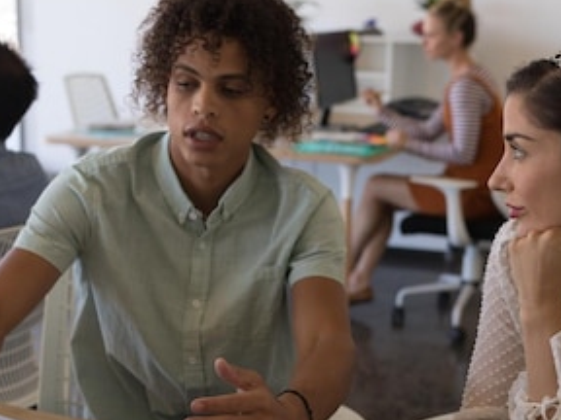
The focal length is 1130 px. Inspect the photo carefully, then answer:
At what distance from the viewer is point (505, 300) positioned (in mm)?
1583

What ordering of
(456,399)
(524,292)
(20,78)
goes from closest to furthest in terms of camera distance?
(524,292), (20,78), (456,399)

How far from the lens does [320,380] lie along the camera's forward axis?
5.35 feet

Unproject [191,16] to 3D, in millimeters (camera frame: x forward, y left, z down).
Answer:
(1872, 146, -318)

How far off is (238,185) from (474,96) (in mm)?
2981

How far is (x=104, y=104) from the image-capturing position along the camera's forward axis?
6.02 meters

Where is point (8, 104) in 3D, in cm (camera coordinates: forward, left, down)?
(267, 65, -25)

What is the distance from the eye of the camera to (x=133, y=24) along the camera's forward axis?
661 cm

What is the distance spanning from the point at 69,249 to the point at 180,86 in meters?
0.32

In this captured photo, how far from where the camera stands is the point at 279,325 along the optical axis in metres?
1.88

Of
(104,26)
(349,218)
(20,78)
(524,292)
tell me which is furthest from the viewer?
(104,26)

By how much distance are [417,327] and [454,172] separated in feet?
2.28

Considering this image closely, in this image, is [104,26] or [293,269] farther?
[104,26]

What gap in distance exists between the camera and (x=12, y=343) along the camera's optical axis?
2499mm

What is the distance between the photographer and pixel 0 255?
2338 mm

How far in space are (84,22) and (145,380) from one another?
510 cm

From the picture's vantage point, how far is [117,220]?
1851 mm

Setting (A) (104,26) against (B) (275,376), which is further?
(A) (104,26)

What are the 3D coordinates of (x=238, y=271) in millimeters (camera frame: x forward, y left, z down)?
(1857, 69, 101)

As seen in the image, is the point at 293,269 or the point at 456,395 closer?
the point at 293,269

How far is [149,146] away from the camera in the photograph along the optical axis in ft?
6.35

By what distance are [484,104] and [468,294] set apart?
801mm

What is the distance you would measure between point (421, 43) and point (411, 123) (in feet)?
2.50
